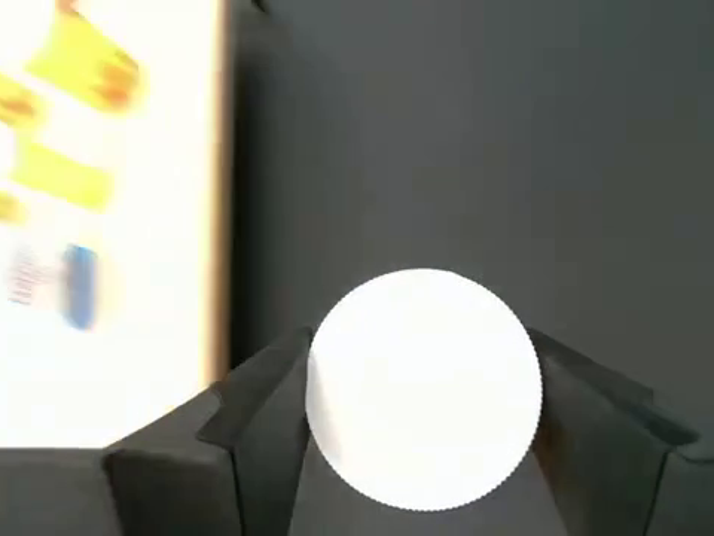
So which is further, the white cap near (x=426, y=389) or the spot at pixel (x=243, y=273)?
That's the spot at pixel (x=243, y=273).
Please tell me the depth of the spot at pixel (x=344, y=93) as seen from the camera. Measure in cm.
Looks like 29.1 cm.
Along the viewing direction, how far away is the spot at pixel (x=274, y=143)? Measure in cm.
30.1 cm from the camera.
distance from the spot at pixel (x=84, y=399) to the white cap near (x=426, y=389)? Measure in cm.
~23.0 cm
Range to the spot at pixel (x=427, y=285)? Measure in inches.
Close to 3.6 in.
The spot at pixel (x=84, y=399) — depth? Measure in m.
Around 0.252 m.
